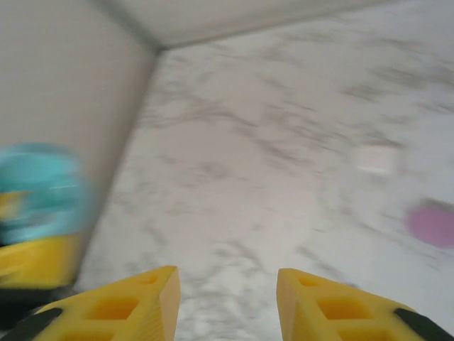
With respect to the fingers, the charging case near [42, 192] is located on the left.
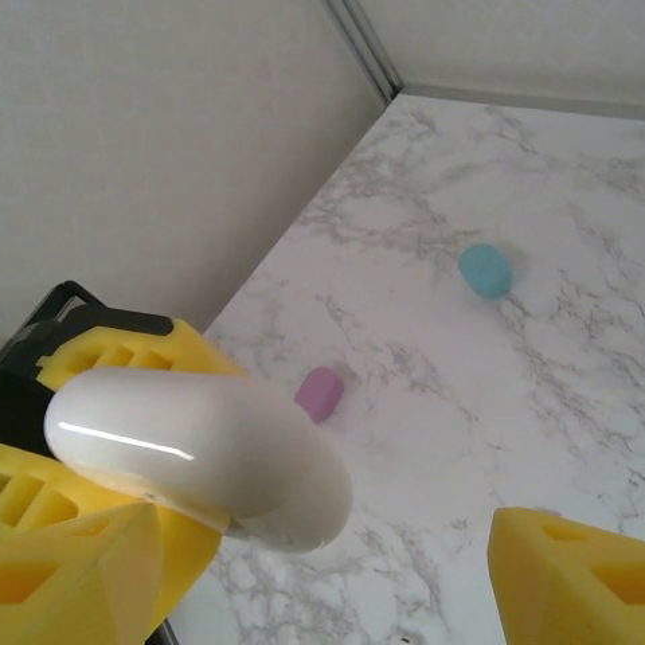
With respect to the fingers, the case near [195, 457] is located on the left.
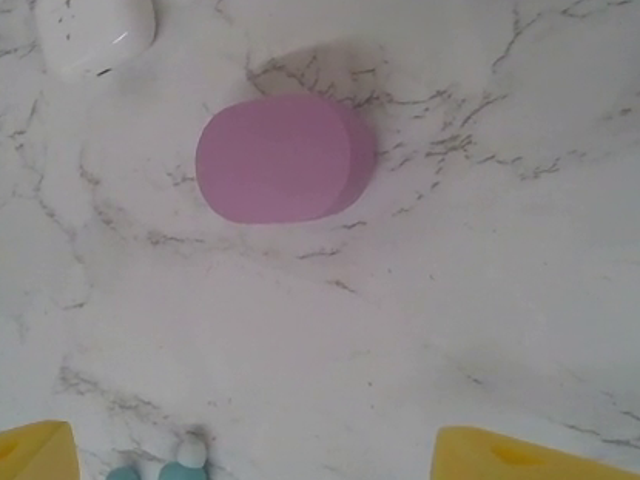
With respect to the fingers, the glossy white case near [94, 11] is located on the left.
